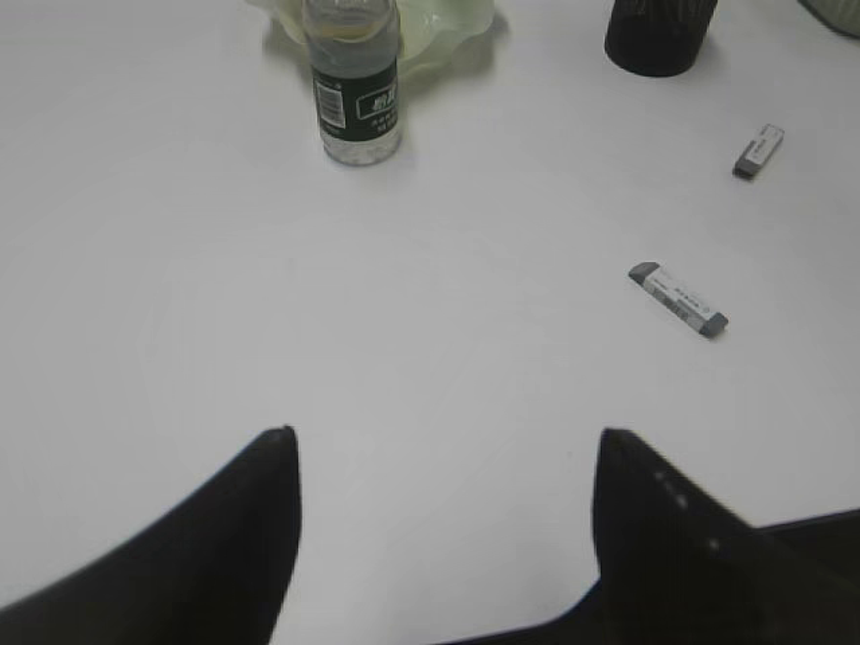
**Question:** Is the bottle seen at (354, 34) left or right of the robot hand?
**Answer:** left

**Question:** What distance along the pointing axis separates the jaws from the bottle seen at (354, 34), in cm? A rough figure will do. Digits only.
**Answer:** 34

